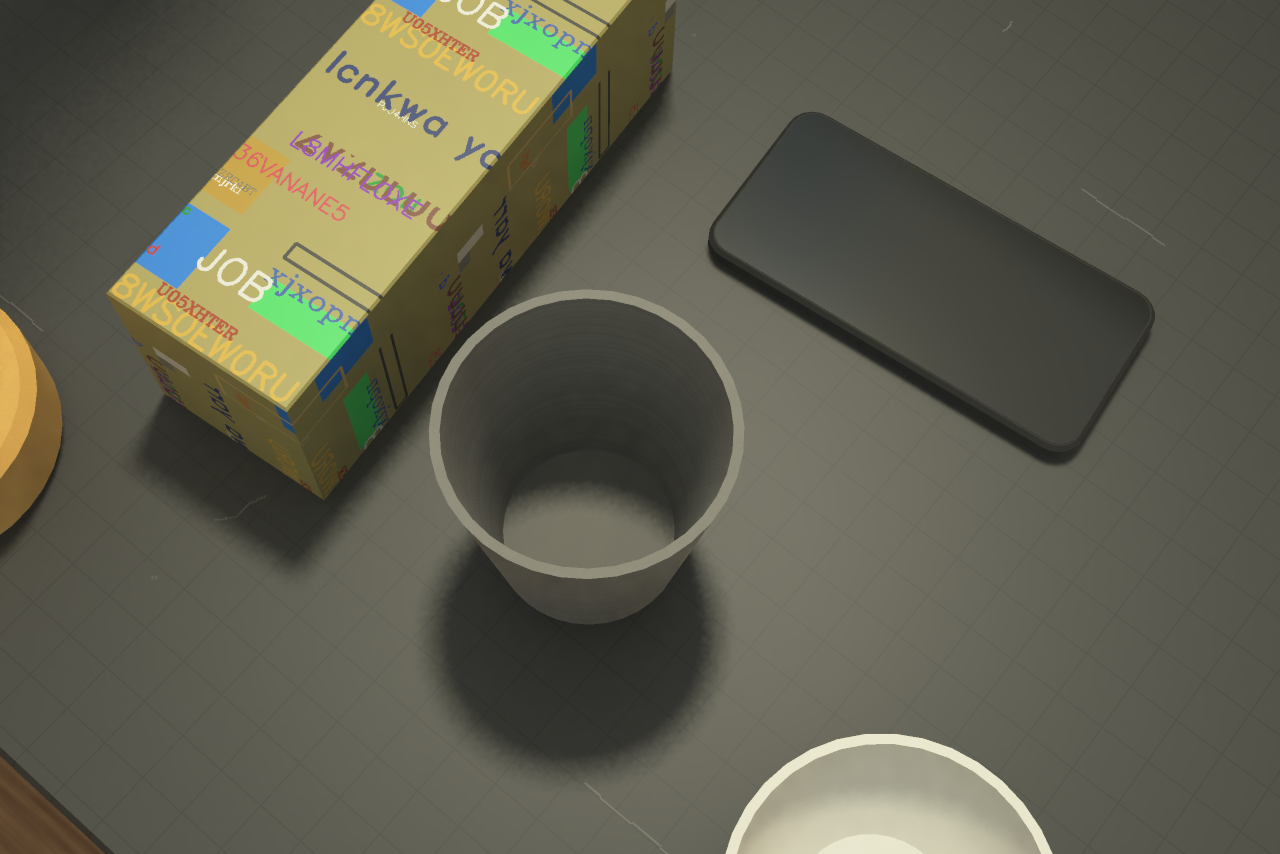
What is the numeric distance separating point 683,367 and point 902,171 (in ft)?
0.488

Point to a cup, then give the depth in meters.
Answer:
(586, 448), 0.549 meters

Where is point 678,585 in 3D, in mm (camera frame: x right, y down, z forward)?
(12, 51, 536)

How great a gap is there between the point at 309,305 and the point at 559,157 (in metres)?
0.113

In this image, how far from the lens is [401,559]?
53.8 cm

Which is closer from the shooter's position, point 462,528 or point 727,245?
point 462,528

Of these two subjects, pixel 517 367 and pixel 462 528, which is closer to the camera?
pixel 517 367

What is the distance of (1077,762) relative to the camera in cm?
51.6

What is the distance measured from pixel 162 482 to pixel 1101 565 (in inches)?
12.12

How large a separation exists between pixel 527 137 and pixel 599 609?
0.493 ft

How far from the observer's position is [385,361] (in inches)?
20.66

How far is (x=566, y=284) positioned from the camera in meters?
0.579

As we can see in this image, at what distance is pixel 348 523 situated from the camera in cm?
54.2

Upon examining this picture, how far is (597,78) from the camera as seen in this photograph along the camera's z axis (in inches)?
21.73

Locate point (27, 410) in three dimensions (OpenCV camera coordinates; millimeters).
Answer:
(-191, -5, 520)

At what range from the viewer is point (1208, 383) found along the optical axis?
56.9 cm

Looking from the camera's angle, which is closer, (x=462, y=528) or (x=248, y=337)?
(x=248, y=337)

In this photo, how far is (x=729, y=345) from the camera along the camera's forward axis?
571 mm
